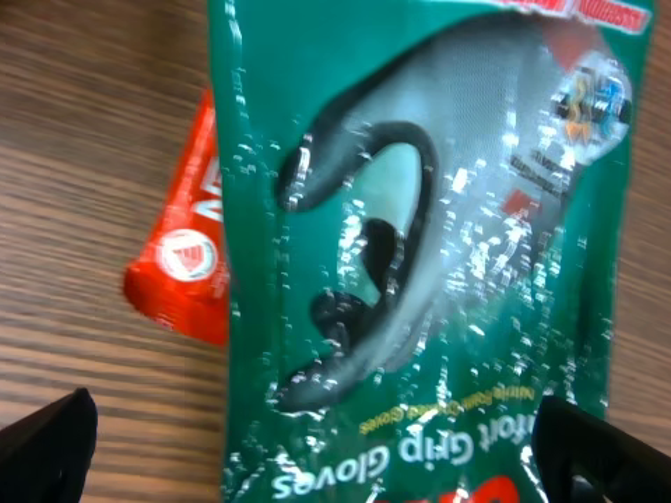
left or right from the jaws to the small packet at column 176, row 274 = Left
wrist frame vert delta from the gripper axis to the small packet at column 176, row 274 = 0.6 inches up
